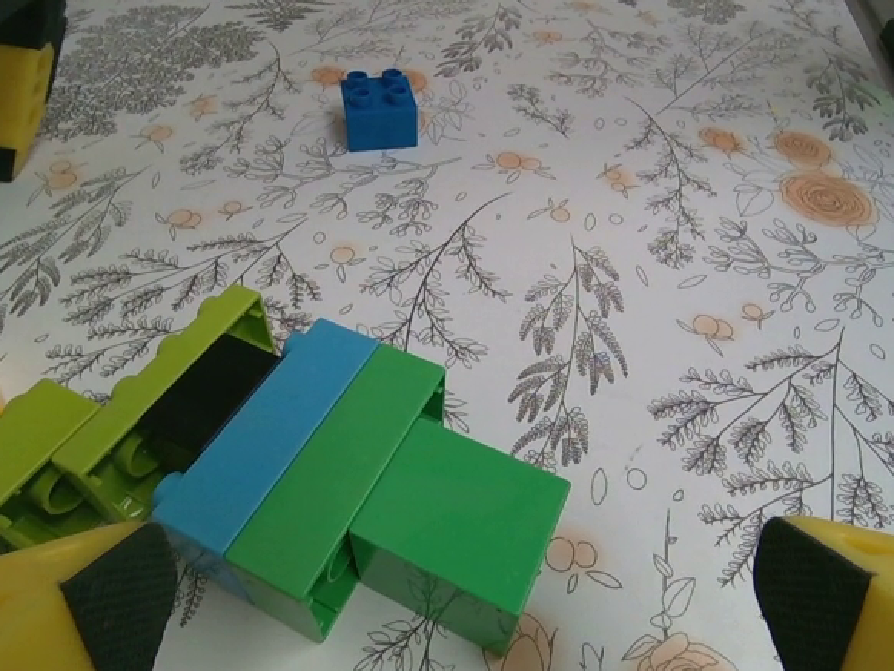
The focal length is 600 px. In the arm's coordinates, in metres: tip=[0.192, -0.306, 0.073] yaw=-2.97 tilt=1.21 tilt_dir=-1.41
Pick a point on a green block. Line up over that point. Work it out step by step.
Green block: pixel (338, 490)
Going straight down, the gripper lands at: (459, 620)
Gap right in the picture: about -0.025 m
Gap up in the picture: about 0.023 m
Picture right, in the arm's axes = (cos(yaw), sin(yaw)) = (cos(-2.97), sin(-2.97)) = (-0.985, -0.171)
Picture up, in the arm's axes = (-sin(yaw), cos(yaw)) = (0.171, -0.985)
Move = gap right * picture right + gap up * picture up = -0.025 * (-0.985, -0.171) + 0.023 * (0.171, -0.985) = (0.029, -0.018) m
Goal = tip + move = (0.192, -0.306) + (0.029, -0.018) = (0.221, -0.324) m
Distance to move = sqrt(0.029^2 + (-0.018)^2) = 0.034 m
Lined up before the move (within 0.02 m)? 0.034 >= 0.02, so no
